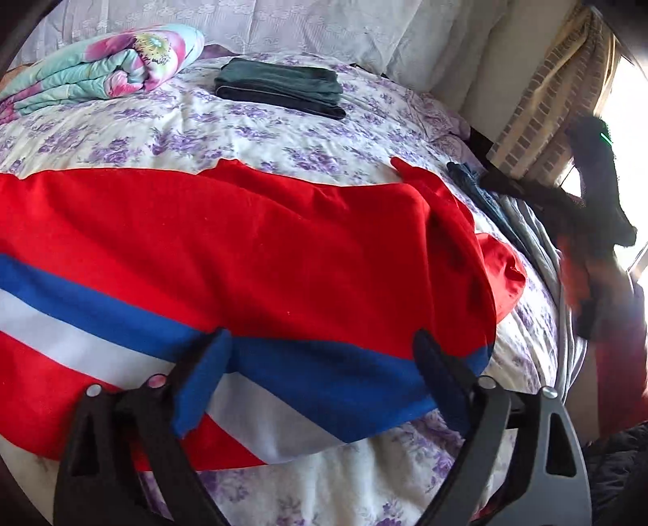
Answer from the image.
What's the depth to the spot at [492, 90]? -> 0.667 m
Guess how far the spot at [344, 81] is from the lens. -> 0.573 m
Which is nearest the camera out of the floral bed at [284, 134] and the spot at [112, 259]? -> The spot at [112, 259]
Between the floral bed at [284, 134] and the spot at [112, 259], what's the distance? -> 0.271 m
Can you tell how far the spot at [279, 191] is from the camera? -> 0.166 m
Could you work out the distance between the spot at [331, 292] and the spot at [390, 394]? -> 0.064 m
